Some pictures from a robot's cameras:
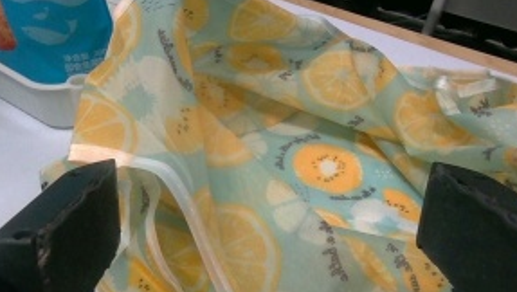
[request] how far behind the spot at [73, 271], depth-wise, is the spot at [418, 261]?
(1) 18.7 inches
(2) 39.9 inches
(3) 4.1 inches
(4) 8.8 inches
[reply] 3
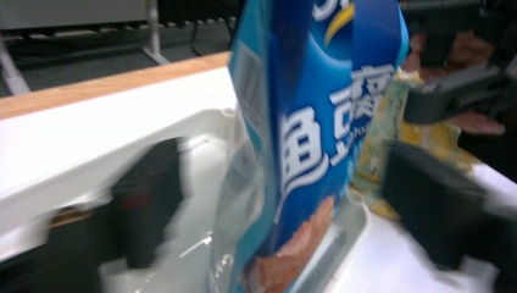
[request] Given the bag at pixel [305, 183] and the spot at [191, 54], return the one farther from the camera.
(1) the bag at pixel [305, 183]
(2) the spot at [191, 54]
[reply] 2
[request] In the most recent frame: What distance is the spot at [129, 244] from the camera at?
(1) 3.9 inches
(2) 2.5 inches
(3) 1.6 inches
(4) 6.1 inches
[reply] 2
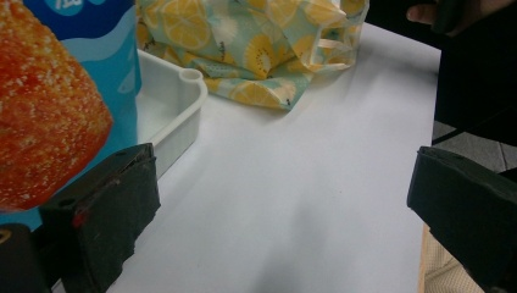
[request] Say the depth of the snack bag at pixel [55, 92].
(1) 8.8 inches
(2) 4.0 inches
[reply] 2
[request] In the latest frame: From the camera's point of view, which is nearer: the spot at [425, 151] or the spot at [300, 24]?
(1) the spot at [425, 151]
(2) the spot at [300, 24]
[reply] 1
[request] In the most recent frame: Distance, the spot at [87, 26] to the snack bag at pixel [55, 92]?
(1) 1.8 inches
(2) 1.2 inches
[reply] 2
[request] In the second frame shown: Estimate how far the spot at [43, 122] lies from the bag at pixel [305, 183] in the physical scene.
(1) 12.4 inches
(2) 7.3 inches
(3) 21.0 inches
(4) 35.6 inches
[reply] 1
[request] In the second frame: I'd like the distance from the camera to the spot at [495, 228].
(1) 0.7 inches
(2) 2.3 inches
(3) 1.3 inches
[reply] 2
